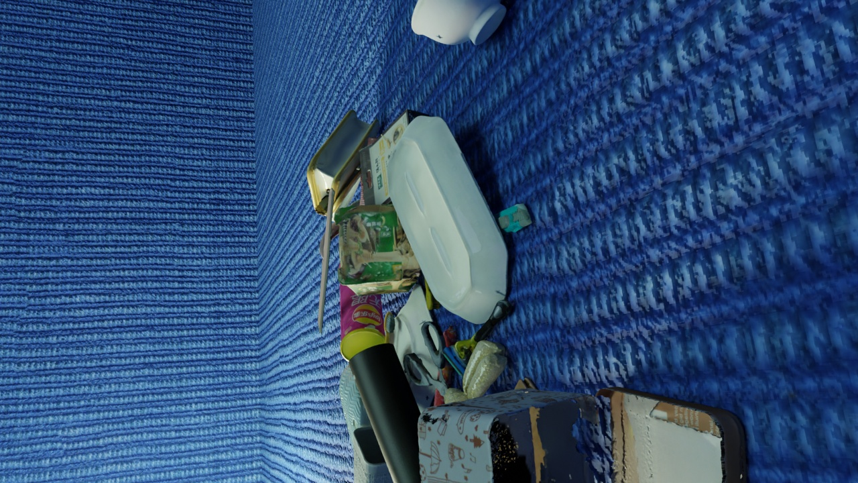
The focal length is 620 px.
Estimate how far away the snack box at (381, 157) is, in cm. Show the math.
Edges: (406, 109), (367, 204)
Physical size across the line of sight ≈ 14.8 cm
Size in pixels = √((406 − 367)² + (204 − 109)²) = 103 px
Depth = focal length × physical size ÷ size in pixels = 620 × 14.8 ÷ 103 = 89.1 cm
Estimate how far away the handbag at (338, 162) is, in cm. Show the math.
Edges: (364, 121), (316, 212)
Physical size across the line of sight ≈ 17.8 cm
Size in pixels = √((364 − 316)² + (212 − 121)²) = 103 px
Depth = focal length × physical size ÷ size in pixels = 620 × 17.8 ÷ 103 = 107.1 cm
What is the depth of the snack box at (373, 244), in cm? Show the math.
Edges: (378, 204), (378, 293)
Physical size across the line of sight ≈ 12.7 cm
Size in pixels = 293 − 204 = 89 px
Depth = focal length × physical size ÷ size in pixels = 620 × 12.7 ÷ 89 = 88.5 cm
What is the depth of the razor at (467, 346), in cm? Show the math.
Edges: (505, 300), (452, 368)
Physical size across the line of sight ≈ 9.9 cm
Size in pixels = √((505 − 452)² + (368 − 300)²) = 86 px
Depth = focal length × physical size ÷ size in pixels = 620 × 9.9 ÷ 86 = 71.4 cm
